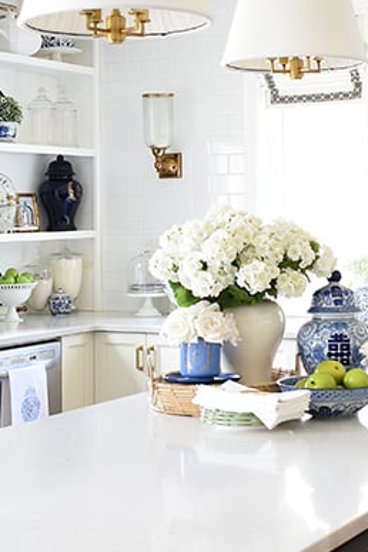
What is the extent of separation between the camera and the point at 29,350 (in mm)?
5418

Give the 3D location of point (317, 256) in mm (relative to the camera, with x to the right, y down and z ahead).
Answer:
(338, -50, 3147)

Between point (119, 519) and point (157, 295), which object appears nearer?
point (119, 519)

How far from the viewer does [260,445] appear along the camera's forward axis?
9.05ft

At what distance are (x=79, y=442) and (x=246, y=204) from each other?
352cm

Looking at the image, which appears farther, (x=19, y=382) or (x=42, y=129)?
(x=42, y=129)

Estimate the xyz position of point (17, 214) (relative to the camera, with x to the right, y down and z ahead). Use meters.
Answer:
(-0.81, -0.30, 6.10)

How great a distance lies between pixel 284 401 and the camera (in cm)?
289

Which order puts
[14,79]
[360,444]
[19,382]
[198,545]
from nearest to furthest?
[198,545] → [360,444] → [19,382] → [14,79]

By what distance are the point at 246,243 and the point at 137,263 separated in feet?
11.2

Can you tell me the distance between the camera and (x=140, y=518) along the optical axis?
207cm

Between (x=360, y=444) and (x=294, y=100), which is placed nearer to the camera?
(x=360, y=444)

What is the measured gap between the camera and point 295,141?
6122mm

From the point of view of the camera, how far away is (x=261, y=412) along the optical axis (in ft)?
9.39

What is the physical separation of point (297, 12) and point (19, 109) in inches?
124

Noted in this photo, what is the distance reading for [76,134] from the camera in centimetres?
663

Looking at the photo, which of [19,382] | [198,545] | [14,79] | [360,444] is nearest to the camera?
[198,545]

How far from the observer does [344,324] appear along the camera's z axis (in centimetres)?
318

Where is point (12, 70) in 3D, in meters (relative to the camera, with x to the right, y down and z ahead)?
(-0.86, -1.03, 6.29)

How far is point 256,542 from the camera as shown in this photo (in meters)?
1.91

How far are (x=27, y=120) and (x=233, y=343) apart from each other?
3461mm

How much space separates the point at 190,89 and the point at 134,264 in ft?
3.09

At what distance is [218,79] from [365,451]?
3.87 meters
